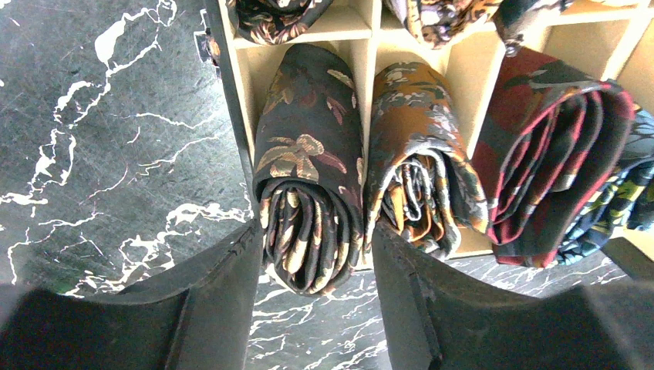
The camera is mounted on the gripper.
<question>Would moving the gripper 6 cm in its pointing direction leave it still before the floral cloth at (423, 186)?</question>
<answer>No</answer>
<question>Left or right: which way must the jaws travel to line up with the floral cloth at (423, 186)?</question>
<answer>Pretty sure it's right.</answer>
